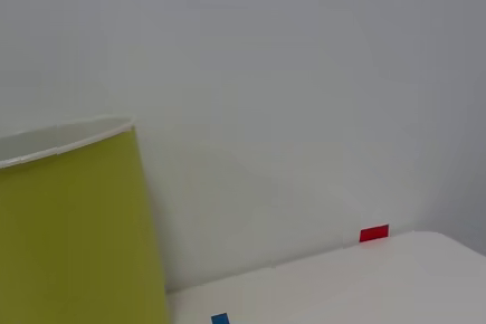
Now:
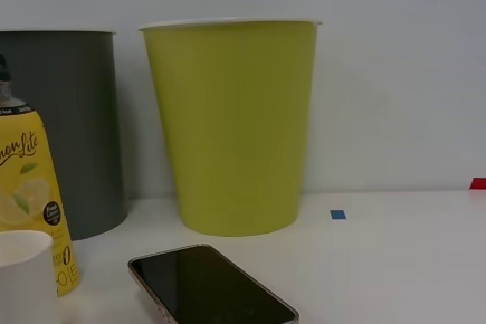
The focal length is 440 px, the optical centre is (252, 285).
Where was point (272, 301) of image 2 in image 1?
out of view
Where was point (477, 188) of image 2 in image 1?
[365, 240]
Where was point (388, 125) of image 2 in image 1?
[256, 197]
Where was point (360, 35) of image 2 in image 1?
[197, 108]
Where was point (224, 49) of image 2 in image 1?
[2, 201]
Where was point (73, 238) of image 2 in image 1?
out of view
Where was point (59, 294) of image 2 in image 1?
out of view
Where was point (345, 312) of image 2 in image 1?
out of view
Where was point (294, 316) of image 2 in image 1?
out of view
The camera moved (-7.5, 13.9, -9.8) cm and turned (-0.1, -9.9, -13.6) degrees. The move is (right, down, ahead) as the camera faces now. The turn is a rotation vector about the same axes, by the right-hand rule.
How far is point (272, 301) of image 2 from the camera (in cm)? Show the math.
In image 1: out of view, so can't triangulate
Depth by eye ≈ 32.0 cm
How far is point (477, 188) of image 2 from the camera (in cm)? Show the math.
In image 1: (365, 240)
Lens distortion: small
Without the rotation = (365, 240) rotated by (0.1, 9.9, 13.6) degrees = (458, 275)
Disparity in y = 275 − 188 = 87 px
Pixels from centre = 275 − 285 = -10 px
Depth = (focal length × move down − pixels from centre × move ahead) ÷ disparity = (440 × 13.9 − (-10) × (-9.8)) ÷ 87 = (6116 − 98) ÷ 87 = 6018 ÷ 87 = 69.2 cm
